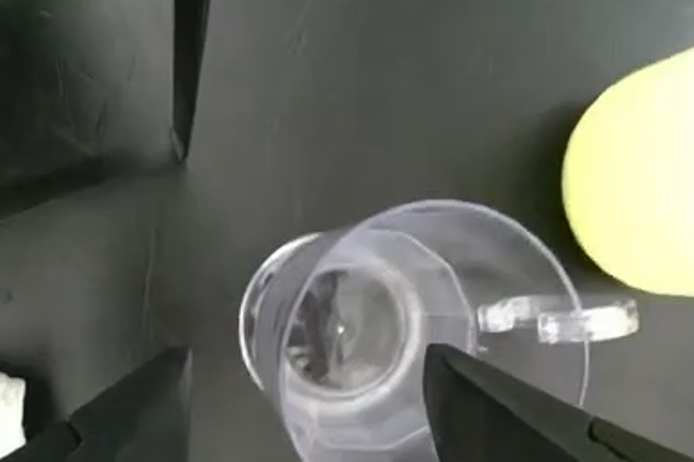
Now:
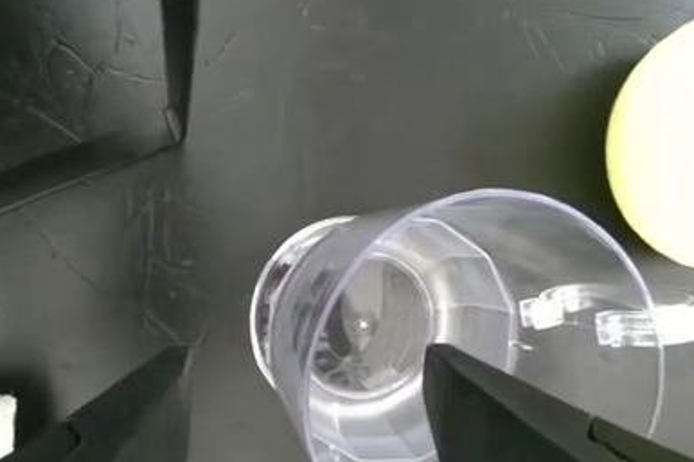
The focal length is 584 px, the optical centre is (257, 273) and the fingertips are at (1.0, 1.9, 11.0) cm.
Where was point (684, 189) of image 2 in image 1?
[625, 219]
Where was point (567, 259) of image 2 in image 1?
[513, 271]
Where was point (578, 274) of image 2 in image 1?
[522, 284]
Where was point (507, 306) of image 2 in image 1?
[467, 313]
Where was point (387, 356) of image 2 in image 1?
[362, 359]
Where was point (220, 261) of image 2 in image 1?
[214, 269]
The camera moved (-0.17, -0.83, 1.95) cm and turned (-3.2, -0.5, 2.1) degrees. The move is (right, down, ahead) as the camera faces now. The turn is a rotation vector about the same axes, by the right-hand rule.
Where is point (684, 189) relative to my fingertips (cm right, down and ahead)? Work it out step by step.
In image 1: (625, 219)
Lens distortion: small
Without the rotation = (625, 219) rotated by (3.2, 0.5, -2.1) degrees = (632, 172)
Shift in x = 632 - 684 = -52 px
Pixels from centre = 632 - 257 = 375 px
Depth = (focal length · move right - pixels from centre · move ahead) / shift = (584 · (-0.17) - 375 · 1.95) / (-52) = (-99.28 - 731.25) / (-52) = -830.53 / (-52) = 16.0 cm
Right of the camera = (x - centre x) · depth / focal length = (684 - 257) · 16.0 / 584 = 11.7 cm
Down from the camera = (y - centre y) · depth / focal length = (189 - 273) · 16.0 / 584 = -2.3 cm
Offset = (right, down, depth) - fingertips = (11.7, -2.3, 16.0) - (1.0, 1.9, 11.0) = (10.7, -4.2, 5.0) cm
Between the fingers? no
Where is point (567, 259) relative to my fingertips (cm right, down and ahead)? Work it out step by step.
In image 1: (513, 271)
Lens distortion: small
Without the rotation = (513, 271) rotated by (3.2, 0.5, -2.1) degrees = (519, 229)
Shift in x = 519 - 567 = -48 px
Pixels from centre = 519 - 257 = 262 px
Depth = (focal length · move right - pixels from centre · move ahead) / shift = (584 · (-0.17) - 262 · 1.95) / (-48) = (-99.28 - 510.9) / (-48) = -610.18 / (-48) = 12.7 cm
Right of the camera = (x - centre x) · depth / focal length = (567 - 257) · 12.7 / 584 = 6.7 cm
Down from the camera = (y - centre y) · depth / focal length = (259 - 273) · 12.7 / 584 = -0.3 cm
Offset = (right, down, depth) - fingertips = (6.7, -0.3, 12.7) - (1.0, 1.9, 11.0) = (5.7, -2.2, 1.7) cm
Between the fingers? no
